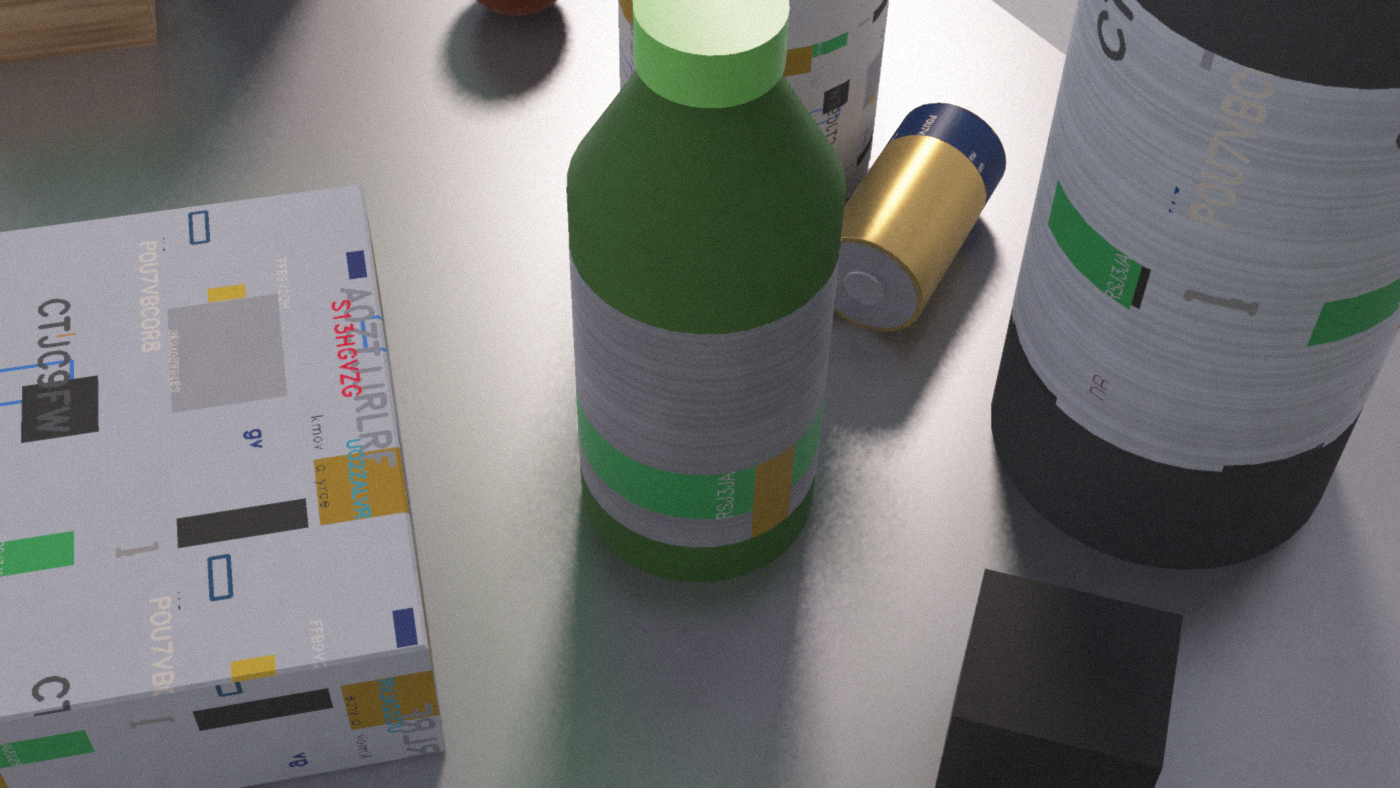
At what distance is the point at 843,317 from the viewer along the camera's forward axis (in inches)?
20.14

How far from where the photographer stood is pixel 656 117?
1.194 ft

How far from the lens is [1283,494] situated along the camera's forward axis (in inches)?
17.42

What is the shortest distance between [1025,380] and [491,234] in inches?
6.48

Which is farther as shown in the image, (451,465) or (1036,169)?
(1036,169)

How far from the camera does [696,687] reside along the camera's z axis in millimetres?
436

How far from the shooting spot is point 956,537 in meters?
0.465

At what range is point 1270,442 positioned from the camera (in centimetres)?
42.2

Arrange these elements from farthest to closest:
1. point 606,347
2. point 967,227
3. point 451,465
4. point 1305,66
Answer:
point 967,227, point 451,465, point 606,347, point 1305,66

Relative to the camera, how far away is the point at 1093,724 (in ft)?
1.250

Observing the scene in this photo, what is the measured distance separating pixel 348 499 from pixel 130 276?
9.1 cm

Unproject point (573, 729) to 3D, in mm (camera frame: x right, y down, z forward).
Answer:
(-29, 77, 428)

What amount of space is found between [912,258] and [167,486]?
19.7 centimetres

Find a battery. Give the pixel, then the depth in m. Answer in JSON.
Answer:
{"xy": [914, 214], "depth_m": 0.492}

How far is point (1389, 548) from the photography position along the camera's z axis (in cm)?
46.5

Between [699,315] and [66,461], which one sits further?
[66,461]

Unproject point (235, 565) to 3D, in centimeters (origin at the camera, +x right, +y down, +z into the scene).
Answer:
(-10.0, 3.7, 40.2)

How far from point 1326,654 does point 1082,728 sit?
9.6 cm
